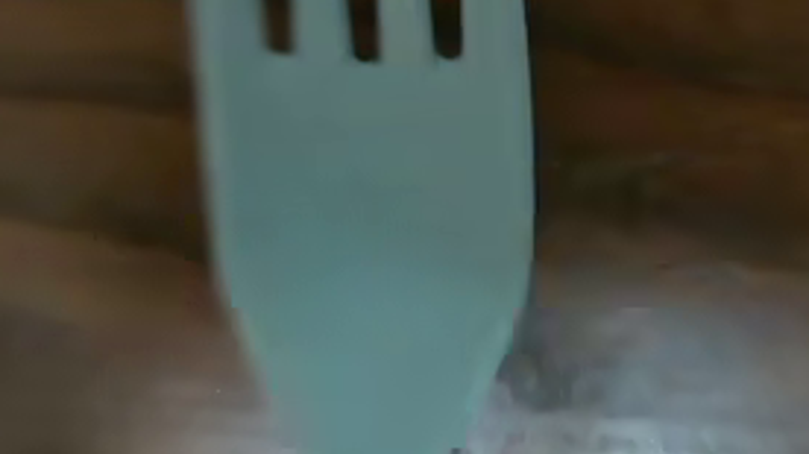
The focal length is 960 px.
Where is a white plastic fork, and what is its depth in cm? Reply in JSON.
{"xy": [364, 153], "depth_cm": 7.6}
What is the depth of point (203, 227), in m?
0.081
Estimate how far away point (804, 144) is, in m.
0.076
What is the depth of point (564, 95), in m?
0.075
